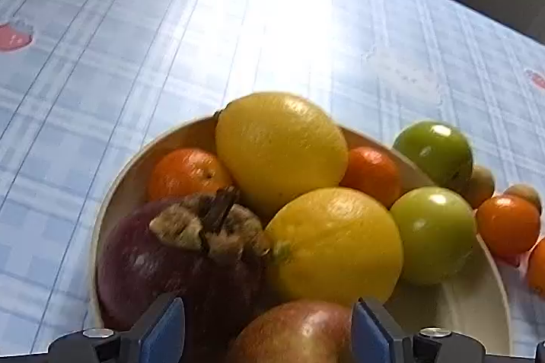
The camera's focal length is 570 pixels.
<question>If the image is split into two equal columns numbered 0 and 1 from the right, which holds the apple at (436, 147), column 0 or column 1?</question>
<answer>column 0</answer>
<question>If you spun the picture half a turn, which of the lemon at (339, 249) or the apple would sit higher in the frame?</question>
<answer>the lemon</answer>
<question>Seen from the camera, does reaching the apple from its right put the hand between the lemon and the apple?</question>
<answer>no</answer>
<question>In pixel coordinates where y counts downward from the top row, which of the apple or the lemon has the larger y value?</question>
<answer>the lemon</answer>
